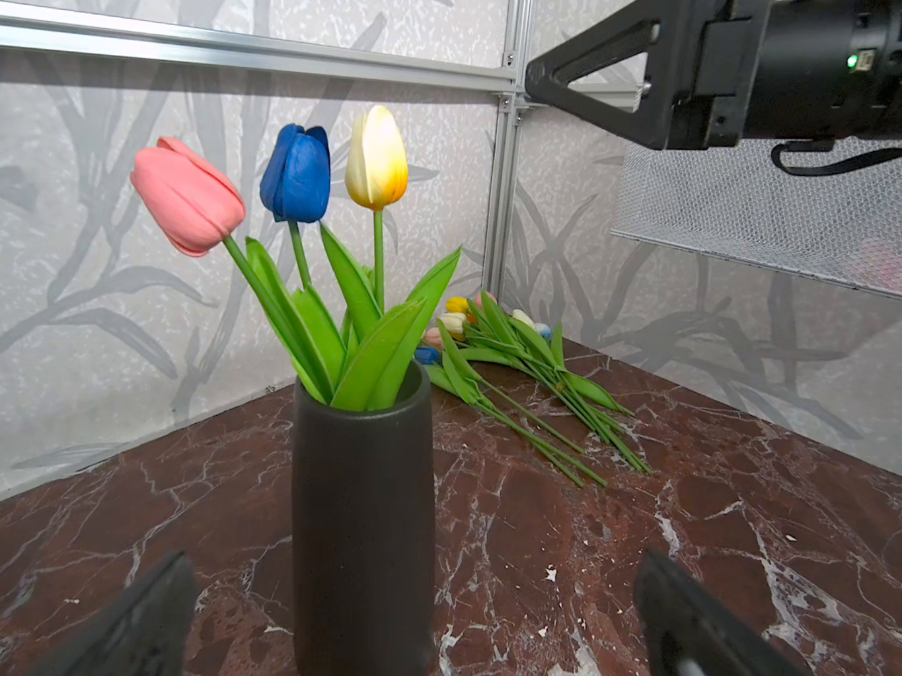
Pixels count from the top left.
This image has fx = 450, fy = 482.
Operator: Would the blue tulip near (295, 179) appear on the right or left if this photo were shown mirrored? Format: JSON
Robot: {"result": "right"}
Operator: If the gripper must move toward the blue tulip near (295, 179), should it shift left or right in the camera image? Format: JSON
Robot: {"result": "left"}
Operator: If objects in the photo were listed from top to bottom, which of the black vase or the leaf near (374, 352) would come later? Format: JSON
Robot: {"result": "the black vase"}
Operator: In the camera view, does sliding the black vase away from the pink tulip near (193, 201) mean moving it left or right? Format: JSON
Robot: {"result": "right"}
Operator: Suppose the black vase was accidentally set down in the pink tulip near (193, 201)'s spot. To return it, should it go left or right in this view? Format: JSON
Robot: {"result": "right"}
